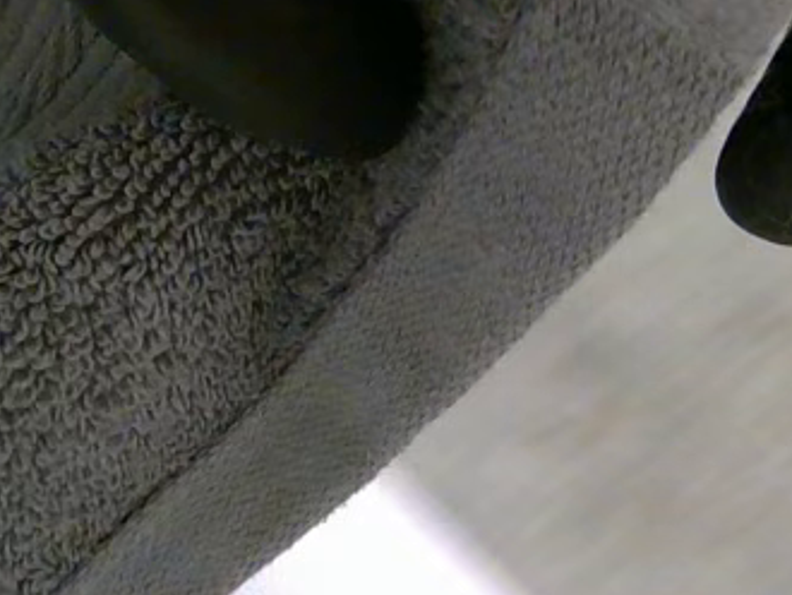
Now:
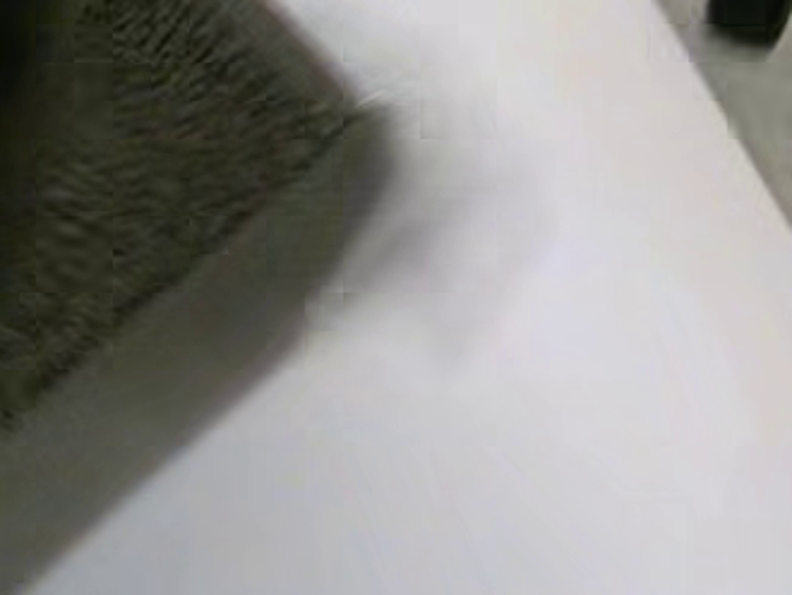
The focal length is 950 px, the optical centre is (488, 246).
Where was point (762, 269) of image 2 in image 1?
out of view
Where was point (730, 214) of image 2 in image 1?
out of view
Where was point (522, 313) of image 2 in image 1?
out of view
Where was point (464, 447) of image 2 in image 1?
out of view
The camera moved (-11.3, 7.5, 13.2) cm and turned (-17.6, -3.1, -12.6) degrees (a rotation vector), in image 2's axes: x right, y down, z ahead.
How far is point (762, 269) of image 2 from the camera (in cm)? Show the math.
In image 1: out of view, so can't triangulate
Estimated depth ≈ 47.2 cm
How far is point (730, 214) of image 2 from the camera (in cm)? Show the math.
In image 1: out of view, so can't triangulate
Estimated depth ≈ 47.1 cm
